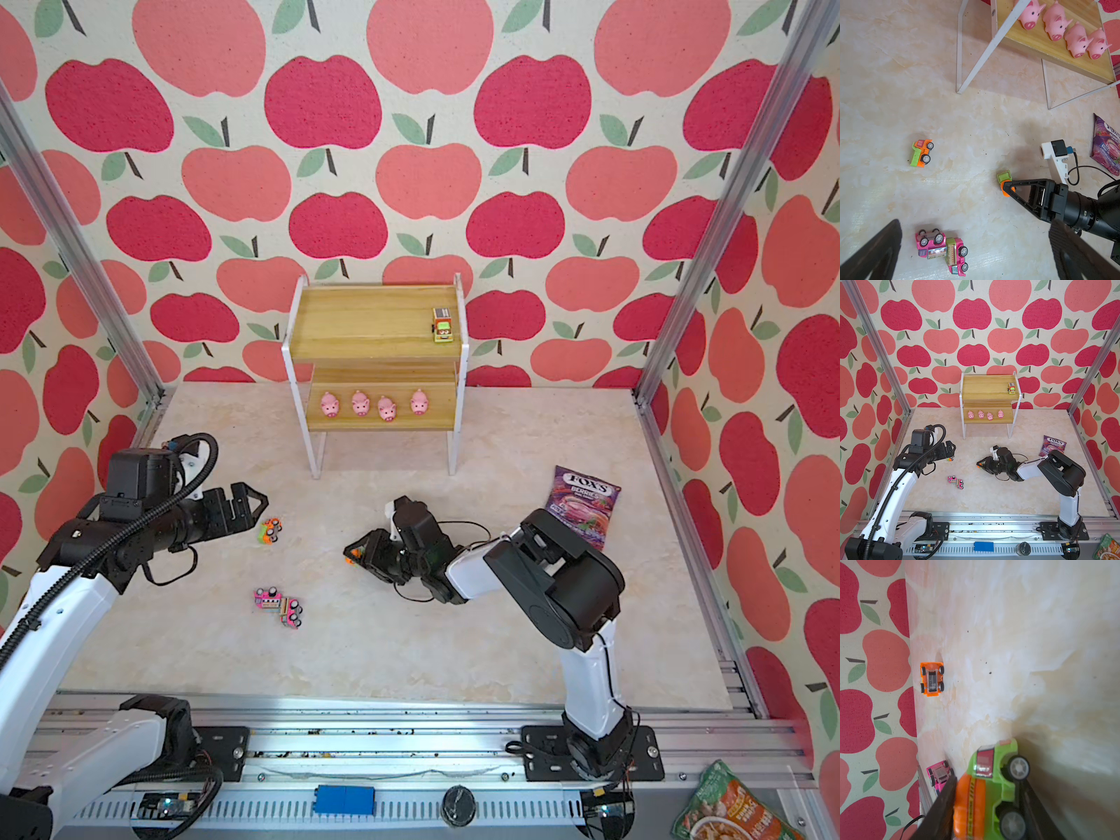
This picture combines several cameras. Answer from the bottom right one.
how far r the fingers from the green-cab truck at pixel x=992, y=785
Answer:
1.5 cm
